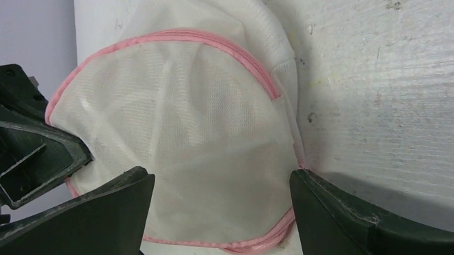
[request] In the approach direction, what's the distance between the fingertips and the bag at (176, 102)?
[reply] 2.6 centimetres forward.
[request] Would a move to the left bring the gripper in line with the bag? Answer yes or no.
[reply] Yes.
